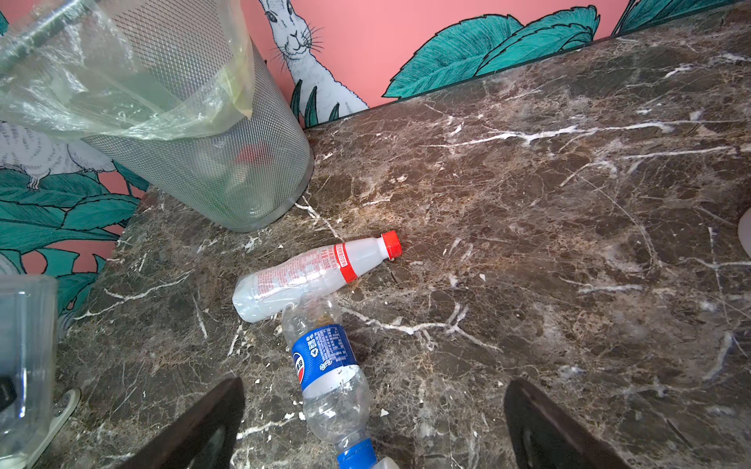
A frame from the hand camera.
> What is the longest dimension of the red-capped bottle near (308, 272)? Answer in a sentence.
The physical length of the red-capped bottle near (308, 272) comes to roughly 20.2 centimetres.
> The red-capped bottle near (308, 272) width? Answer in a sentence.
From the image, the width of the red-capped bottle near (308, 272) is estimated at 5.2 centimetres.
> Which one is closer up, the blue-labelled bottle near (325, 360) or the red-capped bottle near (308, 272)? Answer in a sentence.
From the camera's viewpoint, the closer of the blue-labelled bottle near (325, 360) and the red-capped bottle near (308, 272) is the blue-labelled bottle.
